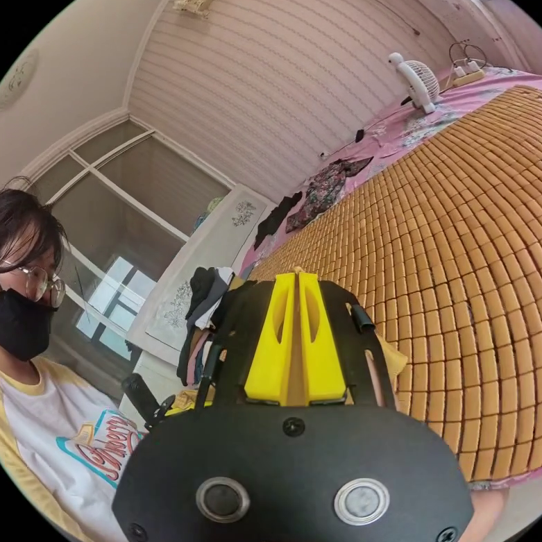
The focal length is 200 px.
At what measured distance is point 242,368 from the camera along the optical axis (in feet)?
0.216

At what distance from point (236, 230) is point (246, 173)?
2.200ft

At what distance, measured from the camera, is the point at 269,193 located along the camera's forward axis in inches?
77.13

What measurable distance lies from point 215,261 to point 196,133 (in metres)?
1.370

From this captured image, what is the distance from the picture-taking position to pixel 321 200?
795 millimetres

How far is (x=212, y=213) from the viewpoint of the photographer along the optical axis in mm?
1634

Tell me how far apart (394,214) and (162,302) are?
1339mm

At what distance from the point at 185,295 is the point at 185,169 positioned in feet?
4.927

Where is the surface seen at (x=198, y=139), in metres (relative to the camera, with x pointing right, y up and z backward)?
(-0.772, 1.345, -1.687)

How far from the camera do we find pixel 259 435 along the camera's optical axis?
41mm

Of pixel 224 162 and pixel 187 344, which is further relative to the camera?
pixel 224 162

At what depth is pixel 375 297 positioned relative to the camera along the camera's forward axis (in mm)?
322

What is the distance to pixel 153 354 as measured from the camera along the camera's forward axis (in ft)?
3.449

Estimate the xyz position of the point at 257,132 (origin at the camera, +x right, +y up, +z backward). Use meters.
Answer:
(-0.144, 1.234, -1.496)

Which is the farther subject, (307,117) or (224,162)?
(224,162)

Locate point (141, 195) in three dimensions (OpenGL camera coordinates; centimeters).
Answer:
(-126.7, 72.0, -158.9)

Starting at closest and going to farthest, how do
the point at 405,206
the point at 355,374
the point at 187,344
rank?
the point at 355,374 < the point at 405,206 < the point at 187,344

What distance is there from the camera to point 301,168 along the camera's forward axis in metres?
1.644

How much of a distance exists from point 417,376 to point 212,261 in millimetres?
1447

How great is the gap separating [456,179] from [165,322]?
1.481 meters

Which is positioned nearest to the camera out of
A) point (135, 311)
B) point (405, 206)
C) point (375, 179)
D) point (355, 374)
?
point (355, 374)

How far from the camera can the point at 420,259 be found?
270mm
